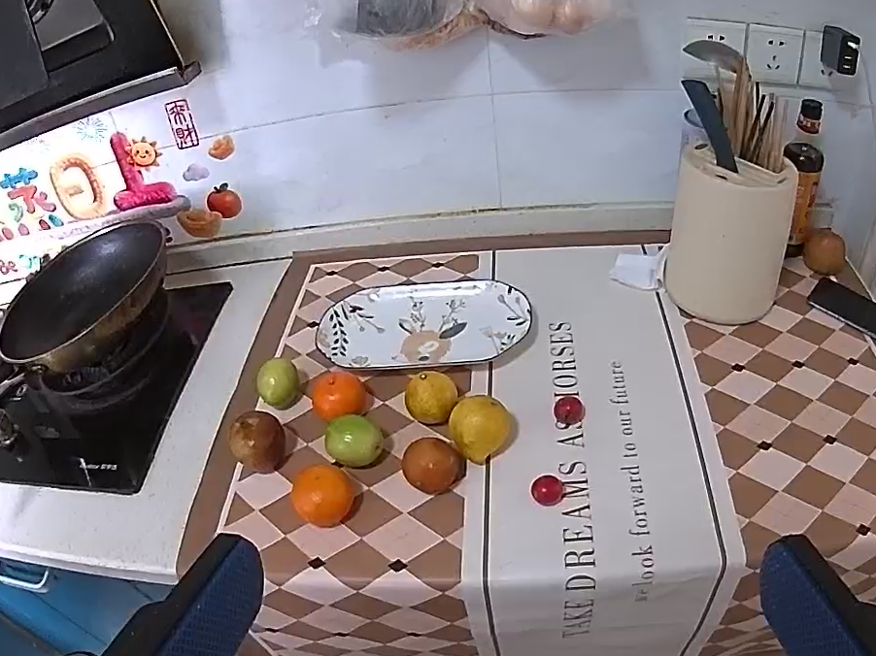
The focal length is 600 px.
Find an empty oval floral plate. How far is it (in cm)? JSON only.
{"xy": [425, 325], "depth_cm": 77.4}
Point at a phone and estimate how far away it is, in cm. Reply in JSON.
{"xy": [860, 312], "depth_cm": 74.1}
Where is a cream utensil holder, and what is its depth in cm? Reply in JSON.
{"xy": [731, 247], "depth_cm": 67.2}
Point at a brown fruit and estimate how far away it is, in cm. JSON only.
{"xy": [824, 249], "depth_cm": 79.1}
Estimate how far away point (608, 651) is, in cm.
63.1
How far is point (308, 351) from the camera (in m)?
0.764
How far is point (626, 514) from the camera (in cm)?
56.8
